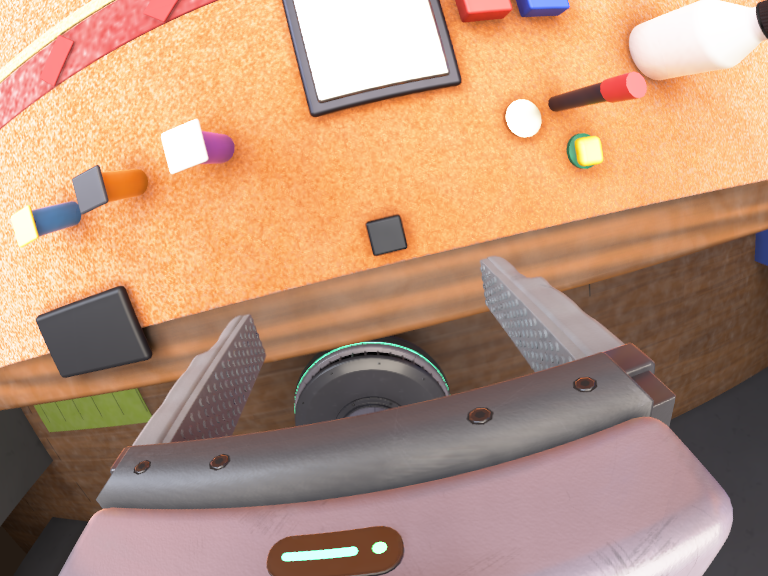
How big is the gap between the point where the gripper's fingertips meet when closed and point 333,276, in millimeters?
196

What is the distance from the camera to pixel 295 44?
0.299m

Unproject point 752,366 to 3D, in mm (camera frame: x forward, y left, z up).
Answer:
(1346, -1845, -393)

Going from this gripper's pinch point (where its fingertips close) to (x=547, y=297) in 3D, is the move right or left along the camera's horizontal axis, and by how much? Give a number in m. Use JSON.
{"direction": "right", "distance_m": 0.062}

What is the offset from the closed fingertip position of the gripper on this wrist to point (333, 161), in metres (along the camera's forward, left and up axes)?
(0.157, 0.038, 0.124)

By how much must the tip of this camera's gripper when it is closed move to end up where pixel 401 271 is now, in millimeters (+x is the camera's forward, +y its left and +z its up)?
(202, -24, 27)

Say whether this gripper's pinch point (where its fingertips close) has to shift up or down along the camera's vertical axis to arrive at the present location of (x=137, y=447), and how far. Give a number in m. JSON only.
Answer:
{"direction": "down", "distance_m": 0.027}

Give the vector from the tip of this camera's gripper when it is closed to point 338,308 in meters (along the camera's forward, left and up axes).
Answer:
(0.211, 0.038, -0.010)

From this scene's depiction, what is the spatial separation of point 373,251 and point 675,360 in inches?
60.98

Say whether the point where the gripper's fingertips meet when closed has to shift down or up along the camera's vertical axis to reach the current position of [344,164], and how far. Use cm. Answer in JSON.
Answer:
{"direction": "up", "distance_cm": 12.2}

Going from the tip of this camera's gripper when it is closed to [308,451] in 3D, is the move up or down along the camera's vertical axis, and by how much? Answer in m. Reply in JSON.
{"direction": "down", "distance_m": 0.019}

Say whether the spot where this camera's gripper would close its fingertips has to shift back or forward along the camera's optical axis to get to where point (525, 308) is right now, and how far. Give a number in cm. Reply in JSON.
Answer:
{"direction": "back", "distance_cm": 6.0}

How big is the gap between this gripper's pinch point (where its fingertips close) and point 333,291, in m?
0.210

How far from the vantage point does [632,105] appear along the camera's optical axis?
32.9 centimetres

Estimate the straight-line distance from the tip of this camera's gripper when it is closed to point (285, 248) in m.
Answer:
0.205

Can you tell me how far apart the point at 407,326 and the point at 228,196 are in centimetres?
22.0

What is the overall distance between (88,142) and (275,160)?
0.219 metres

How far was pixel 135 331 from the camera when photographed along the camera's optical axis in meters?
0.372

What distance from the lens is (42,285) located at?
0.364m

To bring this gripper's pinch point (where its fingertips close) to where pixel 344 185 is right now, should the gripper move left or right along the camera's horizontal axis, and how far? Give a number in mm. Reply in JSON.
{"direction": "left", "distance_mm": 28}
